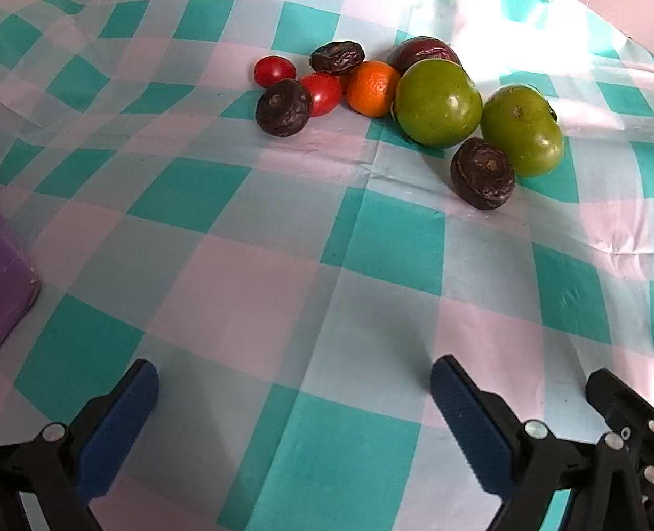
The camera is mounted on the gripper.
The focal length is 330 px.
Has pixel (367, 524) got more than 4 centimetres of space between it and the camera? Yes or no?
yes
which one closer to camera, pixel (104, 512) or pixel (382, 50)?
pixel (104, 512)
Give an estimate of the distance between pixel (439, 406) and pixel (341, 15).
32.5 centimetres
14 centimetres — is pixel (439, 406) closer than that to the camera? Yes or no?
yes
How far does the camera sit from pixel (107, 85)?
25.4 centimetres
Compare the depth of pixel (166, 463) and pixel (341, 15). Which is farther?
pixel (341, 15)
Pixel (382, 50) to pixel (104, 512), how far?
37.4 centimetres
